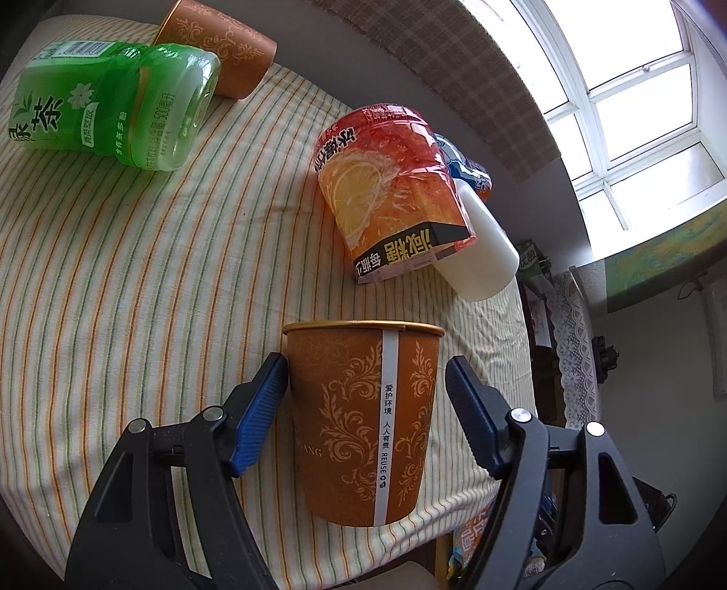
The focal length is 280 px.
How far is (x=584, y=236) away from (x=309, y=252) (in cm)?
94.8

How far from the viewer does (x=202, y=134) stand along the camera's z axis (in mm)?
135

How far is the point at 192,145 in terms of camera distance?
121mm

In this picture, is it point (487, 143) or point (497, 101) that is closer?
point (497, 101)

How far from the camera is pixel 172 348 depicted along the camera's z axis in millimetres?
98

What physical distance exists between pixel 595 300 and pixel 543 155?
1290 millimetres

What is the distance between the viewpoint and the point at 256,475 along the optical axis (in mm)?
101

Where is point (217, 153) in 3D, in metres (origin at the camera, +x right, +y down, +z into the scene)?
(-0.090, -0.082, 0.139)

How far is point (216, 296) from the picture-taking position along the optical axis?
0.393 ft

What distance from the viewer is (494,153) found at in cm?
43.9

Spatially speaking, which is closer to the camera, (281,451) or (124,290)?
(124,290)

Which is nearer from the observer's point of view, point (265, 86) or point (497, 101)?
point (265, 86)

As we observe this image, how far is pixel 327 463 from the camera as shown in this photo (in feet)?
0.29

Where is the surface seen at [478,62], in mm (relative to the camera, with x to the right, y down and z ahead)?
(162, -320, 276)

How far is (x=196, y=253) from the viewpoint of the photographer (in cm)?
11.8

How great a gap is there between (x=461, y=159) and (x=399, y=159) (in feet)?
0.50

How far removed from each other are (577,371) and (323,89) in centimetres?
120.4
